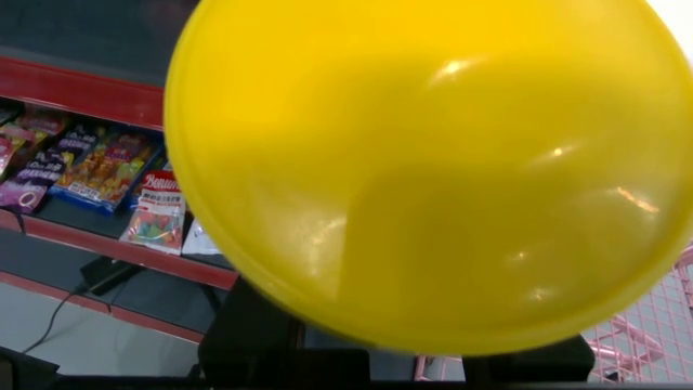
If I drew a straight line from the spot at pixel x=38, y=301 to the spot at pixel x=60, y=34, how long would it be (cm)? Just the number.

110.0

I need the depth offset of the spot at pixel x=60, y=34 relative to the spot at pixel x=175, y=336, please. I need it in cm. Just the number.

-66.9

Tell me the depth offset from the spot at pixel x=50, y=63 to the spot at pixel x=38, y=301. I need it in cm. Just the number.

76.1

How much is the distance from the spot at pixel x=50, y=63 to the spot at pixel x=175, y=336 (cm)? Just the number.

90.5

